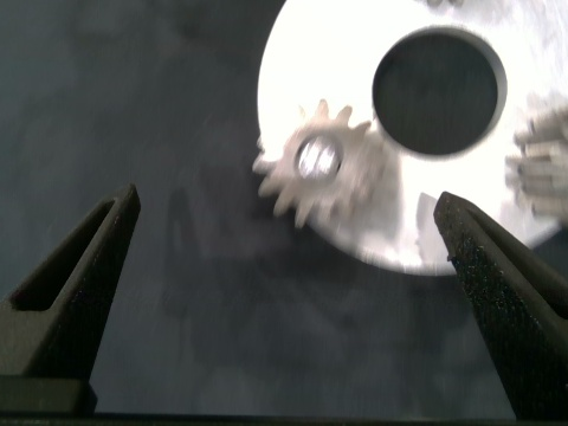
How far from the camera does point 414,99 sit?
157 mm

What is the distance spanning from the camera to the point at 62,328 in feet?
0.234

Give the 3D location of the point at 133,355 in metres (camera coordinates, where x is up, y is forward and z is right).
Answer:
(-0.069, 0.179, -0.073)

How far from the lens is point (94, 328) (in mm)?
86

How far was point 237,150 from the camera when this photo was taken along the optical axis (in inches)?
6.61

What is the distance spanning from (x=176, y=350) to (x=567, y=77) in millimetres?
196

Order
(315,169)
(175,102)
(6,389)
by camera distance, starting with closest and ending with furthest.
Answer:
(6,389) → (315,169) → (175,102)

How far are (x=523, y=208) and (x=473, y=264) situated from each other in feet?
0.224

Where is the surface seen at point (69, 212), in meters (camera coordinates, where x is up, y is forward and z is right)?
(0.000, 0.172, -0.101)

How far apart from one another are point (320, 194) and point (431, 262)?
58mm

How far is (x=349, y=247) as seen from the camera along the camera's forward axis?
0.167 metres

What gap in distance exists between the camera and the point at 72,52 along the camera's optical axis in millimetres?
164

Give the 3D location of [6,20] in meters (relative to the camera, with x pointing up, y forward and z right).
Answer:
(0.087, 0.163, -0.126)

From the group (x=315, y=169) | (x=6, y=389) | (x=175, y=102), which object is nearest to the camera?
(x=6, y=389)

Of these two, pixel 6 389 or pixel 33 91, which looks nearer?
pixel 6 389

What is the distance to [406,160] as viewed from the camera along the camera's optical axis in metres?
0.158

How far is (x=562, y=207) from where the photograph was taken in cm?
13.4

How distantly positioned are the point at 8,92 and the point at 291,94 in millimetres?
130

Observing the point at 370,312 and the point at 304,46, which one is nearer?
the point at 304,46

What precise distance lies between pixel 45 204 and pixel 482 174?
0.191 meters

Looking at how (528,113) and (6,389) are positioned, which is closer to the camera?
(6,389)

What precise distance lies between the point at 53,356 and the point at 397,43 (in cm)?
15.1

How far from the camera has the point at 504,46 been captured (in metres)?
0.150
